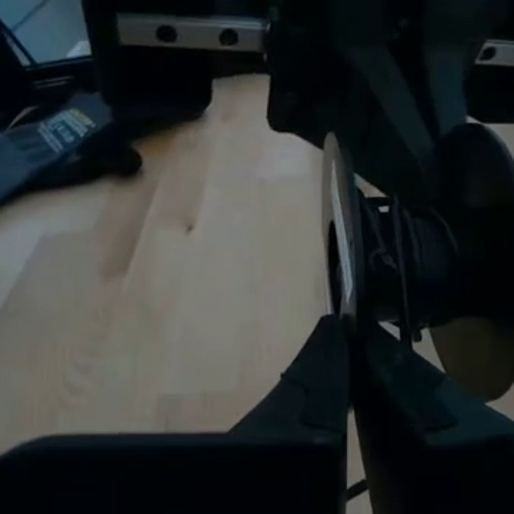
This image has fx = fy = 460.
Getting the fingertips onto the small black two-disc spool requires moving 22 mm to the right, 13 mm up and 13 mm forward.
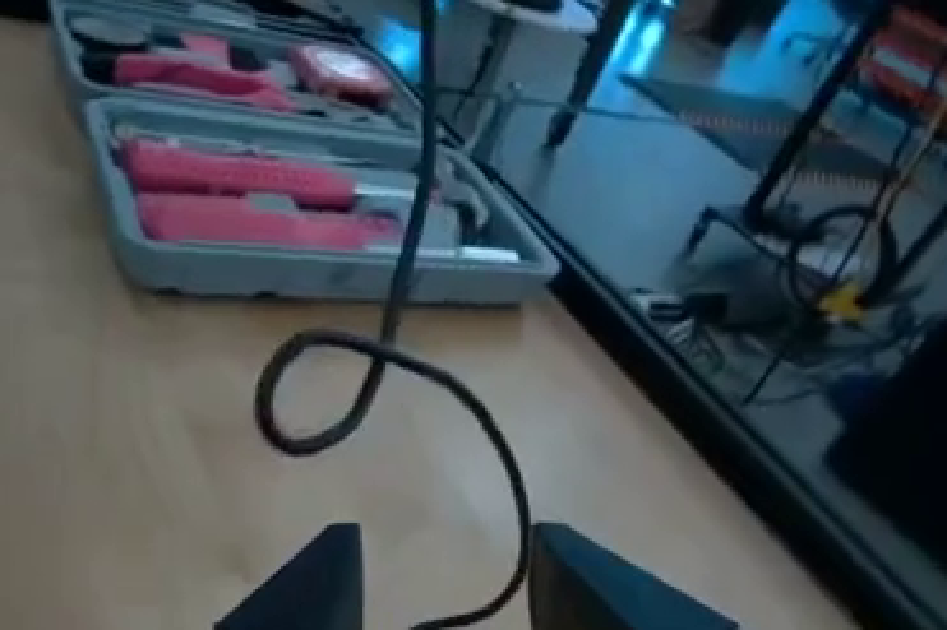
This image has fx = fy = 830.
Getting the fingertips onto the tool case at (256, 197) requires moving 60 mm to the left, 18 mm up and 274 mm forward.
